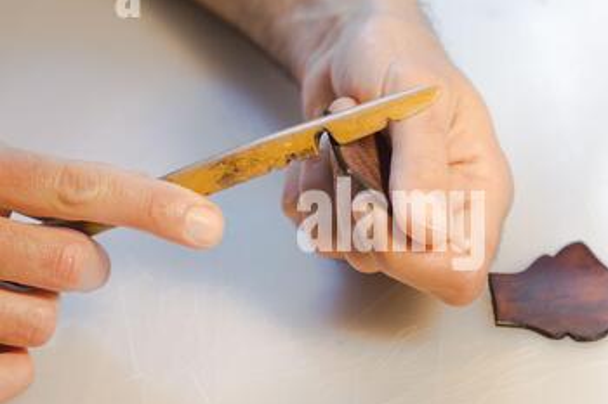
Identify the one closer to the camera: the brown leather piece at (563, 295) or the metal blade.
metal blade
